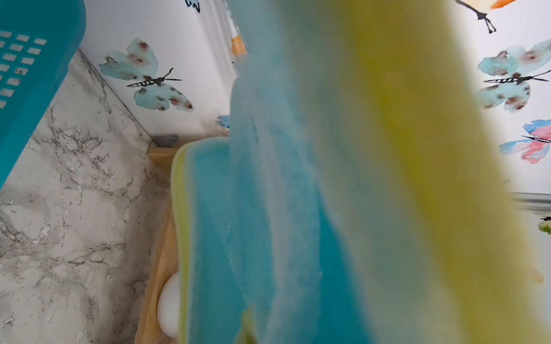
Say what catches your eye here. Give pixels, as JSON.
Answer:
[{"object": "yellow piping", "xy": [407, 108]}]

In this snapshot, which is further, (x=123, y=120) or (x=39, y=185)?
(x=123, y=120)

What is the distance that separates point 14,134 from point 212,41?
0.259 m

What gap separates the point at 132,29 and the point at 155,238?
0.392 metres

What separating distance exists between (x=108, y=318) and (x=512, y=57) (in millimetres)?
709

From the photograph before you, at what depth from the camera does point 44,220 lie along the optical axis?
1.361 feet

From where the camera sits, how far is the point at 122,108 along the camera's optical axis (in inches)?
21.38

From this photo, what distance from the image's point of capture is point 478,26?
0.380 m

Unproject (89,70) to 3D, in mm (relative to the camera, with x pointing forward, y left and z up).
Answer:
(466, 259, 135)

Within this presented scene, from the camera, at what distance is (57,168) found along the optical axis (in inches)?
16.75

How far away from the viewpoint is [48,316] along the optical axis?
43.2 centimetres

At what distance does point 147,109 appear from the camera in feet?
1.867

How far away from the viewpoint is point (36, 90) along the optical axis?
26.5cm

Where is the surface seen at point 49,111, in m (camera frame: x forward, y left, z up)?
(0.406, 0.271, 0.071)

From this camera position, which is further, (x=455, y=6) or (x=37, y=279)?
(x=37, y=279)

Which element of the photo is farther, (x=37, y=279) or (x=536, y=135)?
(x=536, y=135)

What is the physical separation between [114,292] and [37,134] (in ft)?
0.917

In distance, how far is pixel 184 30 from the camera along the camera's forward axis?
16.78 inches
